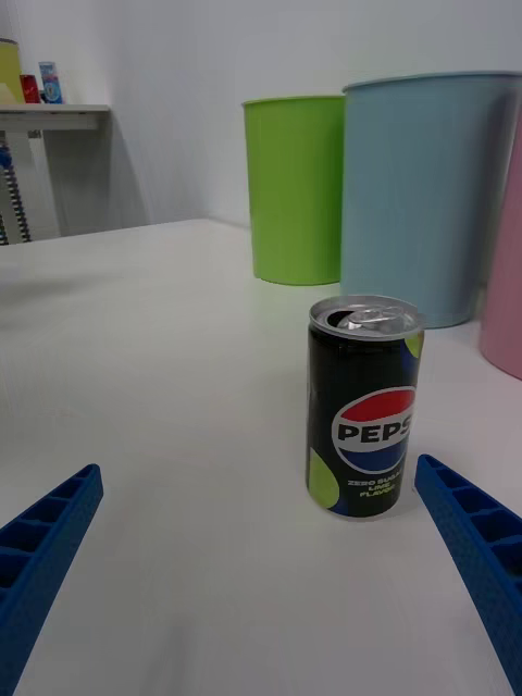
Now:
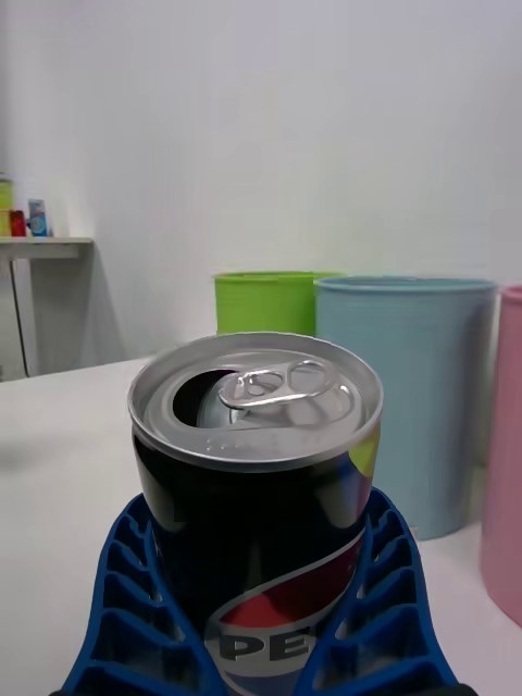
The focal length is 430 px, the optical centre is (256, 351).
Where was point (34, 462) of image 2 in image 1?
[83, 289]
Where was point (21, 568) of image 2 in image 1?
[89, 345]
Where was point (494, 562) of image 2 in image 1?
[490, 326]
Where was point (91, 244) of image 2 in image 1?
[109, 112]
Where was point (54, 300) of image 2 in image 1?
[74, 180]
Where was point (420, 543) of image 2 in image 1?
[428, 331]
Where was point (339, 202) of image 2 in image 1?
[372, 25]
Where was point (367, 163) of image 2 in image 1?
out of view
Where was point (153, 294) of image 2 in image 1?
[176, 158]
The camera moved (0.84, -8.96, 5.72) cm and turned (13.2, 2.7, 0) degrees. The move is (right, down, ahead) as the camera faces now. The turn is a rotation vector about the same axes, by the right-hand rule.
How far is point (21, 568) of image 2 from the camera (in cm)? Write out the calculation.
In image 1: (89, 345)
Lens distortion: small
Without the rotation = (89, 345) rotated by (-13.2, -2.7, 0) degrees = (61, 446)
Disparity in y = 446 - 568 = -122 px
Pixels from centre = 446 - 351 = 95 px
Depth = (focal length × move down - pixels from centre × move ahead) / disparity = (430 × (-8.96) - 95 × 5.72) / (-122) = (-3852.8 - 543.4) / (-122) = -4396.2 / (-122) = 36.0 cm
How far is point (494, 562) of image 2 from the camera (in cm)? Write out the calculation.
In image 1: (490, 326)
Lens distortion: small
Without the rotation = (490, 326) rotated by (-13.2, -2.7, 0) degrees = (467, 425)
Disparity in y = 425 - 562 = -137 px
Pixels from centre = 425 - 351 = 74 px
Depth = (focal length × move down - pixels from centre × move ahead) / disparity = (430 × (-8.96) - 74 × 5.72) / (-137) = (-3852.8 - 423.28) / (-137) = -4276.08 / (-137) = 31.2 cm
